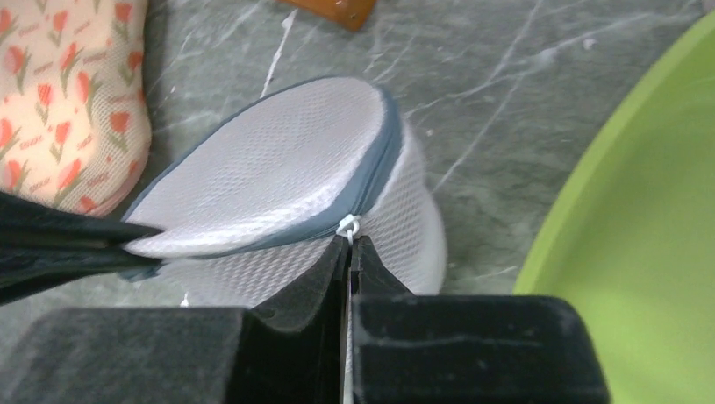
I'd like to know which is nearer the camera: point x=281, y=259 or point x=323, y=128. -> Point x=281, y=259 is nearer.
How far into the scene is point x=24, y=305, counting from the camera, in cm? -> Roughly 39.1 cm.
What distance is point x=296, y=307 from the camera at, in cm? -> The camera is 7.9 cm from point x=296, y=307.
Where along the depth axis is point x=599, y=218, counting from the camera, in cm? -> That's 26.4 cm.
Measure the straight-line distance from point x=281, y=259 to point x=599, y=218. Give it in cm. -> roughly 23.1 cm
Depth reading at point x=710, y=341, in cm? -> Depth: 23.9 cm.
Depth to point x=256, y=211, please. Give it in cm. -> 15.4 cm or so.
